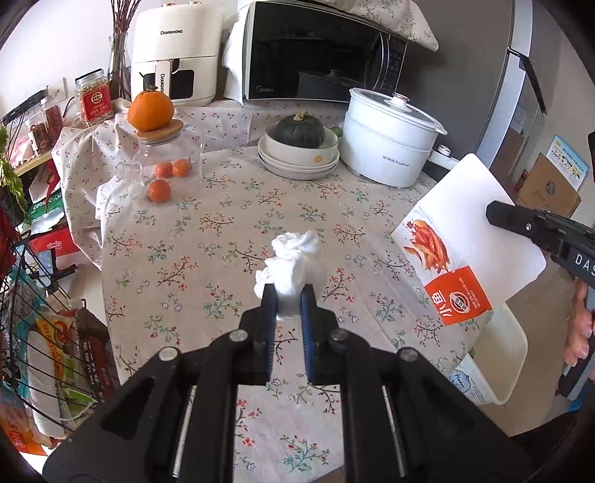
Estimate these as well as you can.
**Question:** Camera distance of point <163, 302>? In m, please.
**Answer:** 0.240

**Question:** How much extra distance from the camera does point <364, 121> have compared with point <153, 100>? In m, please.
**Answer:** 0.146

**Question:** Compare the depth of point <208, 328> and point <241, 216>. Which is farther?
**Answer:** point <241, 216>

**Question:** Can you tell if point <101, 181> is more than 1 metre away from the camera? Write 1 for yes and 0 for no.
**Answer:** 0

**Question:** Tell me the distance from the viewpoint to point <415, 176>. In m, please.
**Answer:** 0.466

